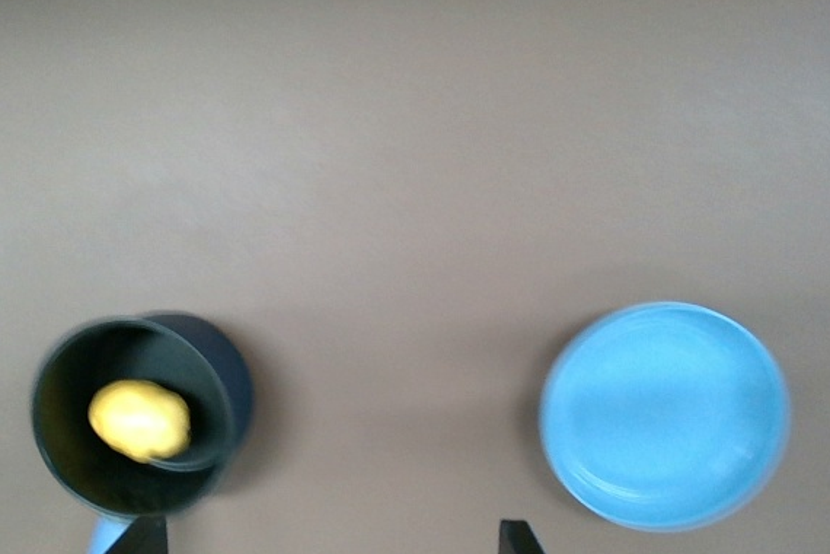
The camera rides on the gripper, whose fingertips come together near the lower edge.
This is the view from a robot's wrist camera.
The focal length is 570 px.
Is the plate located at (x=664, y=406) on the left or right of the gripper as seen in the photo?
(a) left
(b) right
b
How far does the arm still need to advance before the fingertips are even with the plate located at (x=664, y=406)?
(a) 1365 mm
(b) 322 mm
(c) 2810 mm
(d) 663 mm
b
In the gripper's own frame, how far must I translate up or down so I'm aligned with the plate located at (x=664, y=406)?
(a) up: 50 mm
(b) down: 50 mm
b
